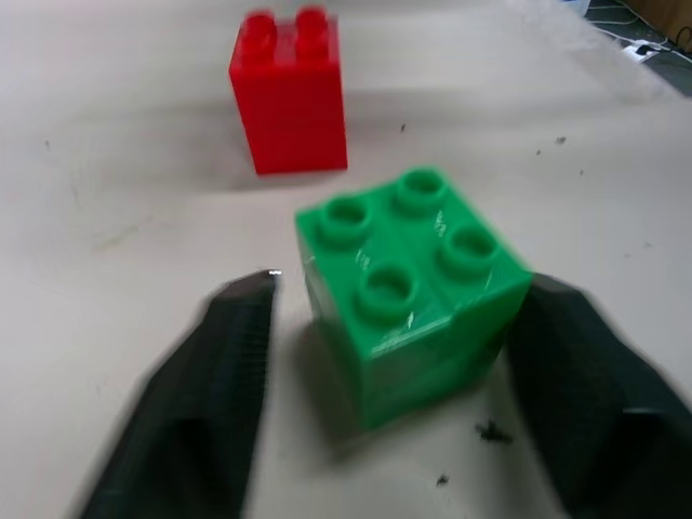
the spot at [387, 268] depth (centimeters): 8
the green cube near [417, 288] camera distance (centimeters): 7
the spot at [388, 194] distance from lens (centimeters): 9
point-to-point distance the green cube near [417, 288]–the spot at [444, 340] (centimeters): 1
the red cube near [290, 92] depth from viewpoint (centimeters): 12
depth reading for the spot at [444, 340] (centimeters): 8
